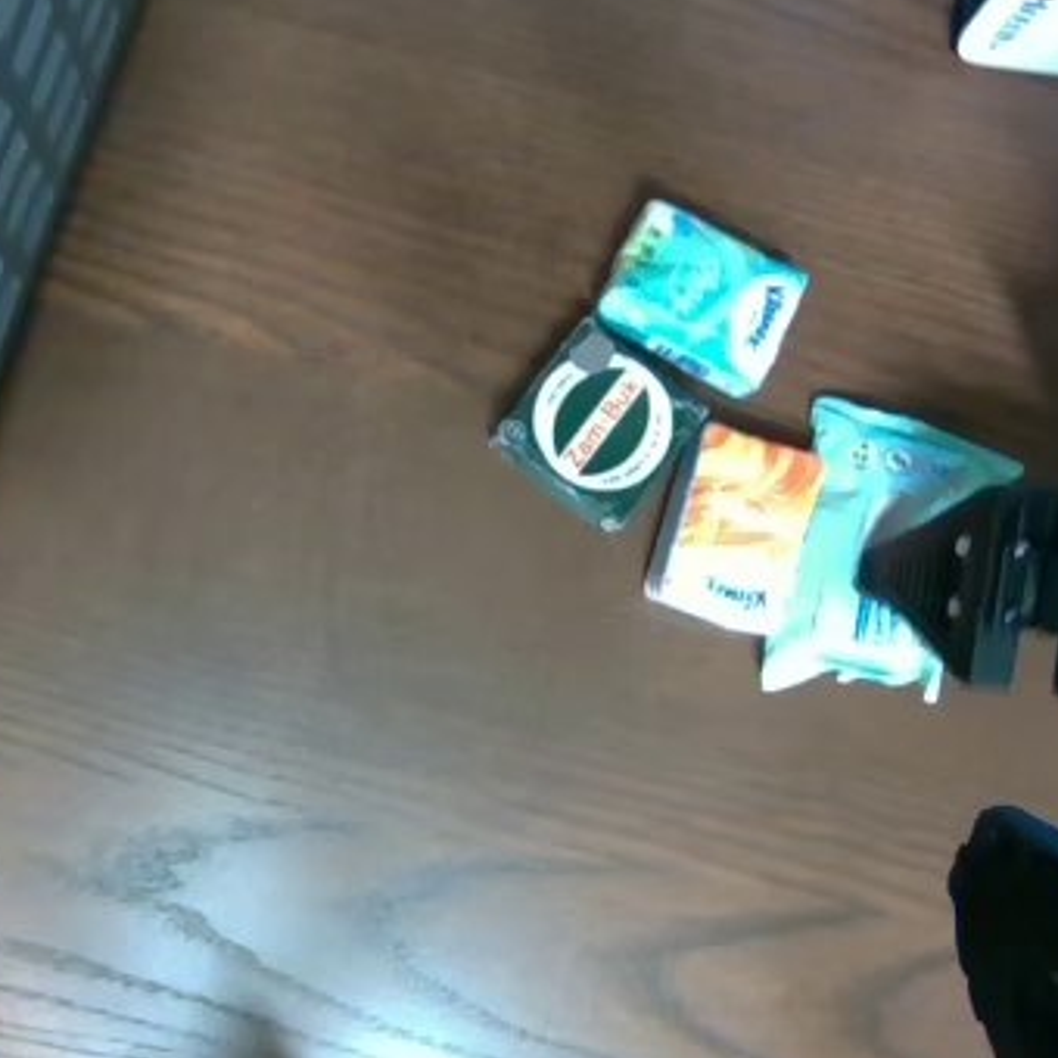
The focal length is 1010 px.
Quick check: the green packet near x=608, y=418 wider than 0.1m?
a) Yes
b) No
b)
